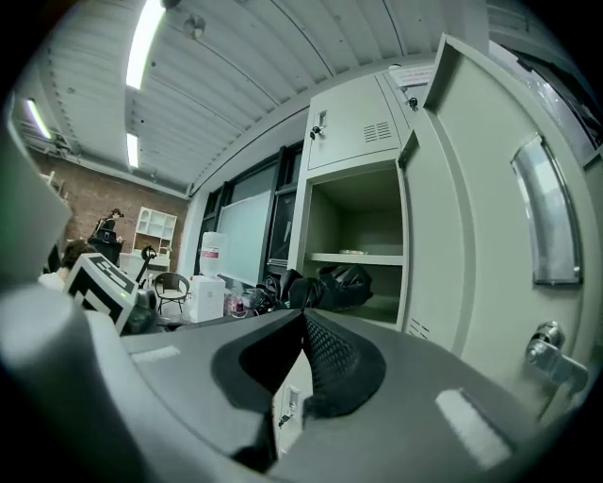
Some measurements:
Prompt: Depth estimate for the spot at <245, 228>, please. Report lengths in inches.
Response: 74.5 in

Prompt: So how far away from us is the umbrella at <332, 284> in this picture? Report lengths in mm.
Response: 197 mm

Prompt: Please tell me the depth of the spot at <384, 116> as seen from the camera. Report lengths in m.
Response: 0.270 m

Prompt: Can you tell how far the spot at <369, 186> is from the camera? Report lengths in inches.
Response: 15.0 in

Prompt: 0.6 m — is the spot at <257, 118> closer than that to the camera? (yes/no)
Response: no

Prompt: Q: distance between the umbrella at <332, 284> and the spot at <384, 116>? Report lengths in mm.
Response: 429 mm

